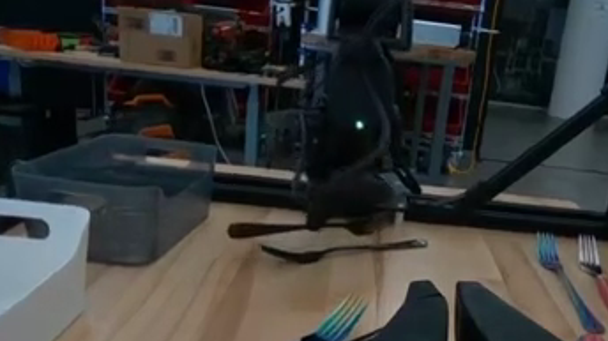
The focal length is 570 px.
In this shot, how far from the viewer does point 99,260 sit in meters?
0.582

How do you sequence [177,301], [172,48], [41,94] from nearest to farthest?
[177,301] < [172,48] < [41,94]

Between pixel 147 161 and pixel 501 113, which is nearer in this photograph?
pixel 147 161

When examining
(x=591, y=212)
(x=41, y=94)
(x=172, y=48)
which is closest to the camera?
(x=591, y=212)

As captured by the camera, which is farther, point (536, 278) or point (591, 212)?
point (591, 212)

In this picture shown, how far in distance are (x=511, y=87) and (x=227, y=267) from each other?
4.806m

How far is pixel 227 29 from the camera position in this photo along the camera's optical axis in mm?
2913

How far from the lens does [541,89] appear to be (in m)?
4.882

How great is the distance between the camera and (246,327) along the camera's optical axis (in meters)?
0.474

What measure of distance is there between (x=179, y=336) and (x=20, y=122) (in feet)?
8.707

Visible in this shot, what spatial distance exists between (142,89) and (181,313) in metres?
2.900

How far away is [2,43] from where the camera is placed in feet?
10.142

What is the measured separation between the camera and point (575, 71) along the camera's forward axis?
189.91 inches

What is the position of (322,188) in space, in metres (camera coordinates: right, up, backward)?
(0.020, -0.018, -0.579)

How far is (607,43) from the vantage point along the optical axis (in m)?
4.711

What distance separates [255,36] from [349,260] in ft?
8.901

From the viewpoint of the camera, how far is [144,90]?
3244 mm

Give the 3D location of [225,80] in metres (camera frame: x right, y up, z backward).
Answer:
(-0.343, 0.407, -2.761)

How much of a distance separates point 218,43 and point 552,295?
2.587 m

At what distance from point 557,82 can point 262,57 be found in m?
3.032

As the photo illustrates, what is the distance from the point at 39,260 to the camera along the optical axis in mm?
513

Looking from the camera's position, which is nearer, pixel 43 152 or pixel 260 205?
pixel 260 205

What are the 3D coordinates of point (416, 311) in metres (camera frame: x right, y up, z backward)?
(0.018, -0.022, -0.088)
